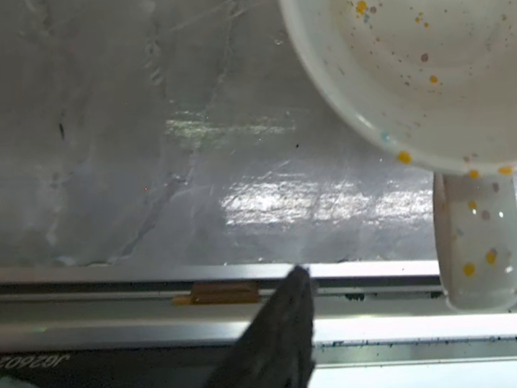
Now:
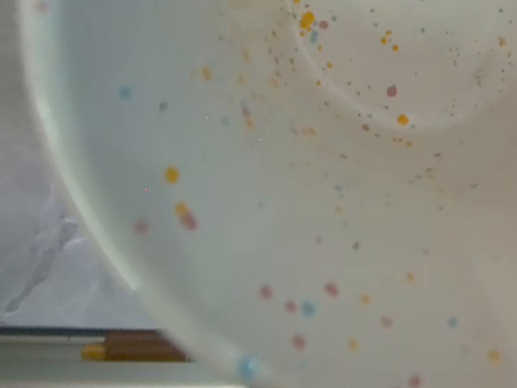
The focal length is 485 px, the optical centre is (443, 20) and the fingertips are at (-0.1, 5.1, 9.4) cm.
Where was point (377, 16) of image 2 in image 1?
[412, 2]
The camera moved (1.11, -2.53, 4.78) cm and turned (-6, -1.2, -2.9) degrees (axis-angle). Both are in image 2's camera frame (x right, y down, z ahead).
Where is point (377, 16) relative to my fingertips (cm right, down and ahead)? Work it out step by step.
In image 1: (412, 2)
Lens distortion: small
Without the rotation = (412, 2) rotated by (6, 1.2, 2.9) degrees = (424, -50)
Shift in y = -50 - 16 = -66 px
Pixels from centre = -50 - 20 = -70 px
Depth = (focal length * move down - pixels from centre * move ahead) / shift = (485 * (-2.53) - (-70) * 4.78) / (-66) = (-1227.05 - (-334.6)) / (-66) = -892.45 / (-66) = 13.5 cm
Right of the camera = (x - centre x) * depth / focal length = (377 - 443) * 13.5 / 485 = -1.8 cm
Down from the camera = (y - centre y) * depth / focal length = (16 - 20) * 13.5 / 485 = -0.1 cm
From the fingertips = (right, down, depth) - fingertips = (-1.8, -0.1, 13.5) - (-0.1, 5.1, 9.4) = (-1.7, -5.2, 4.1) cm
Between the fingers? no
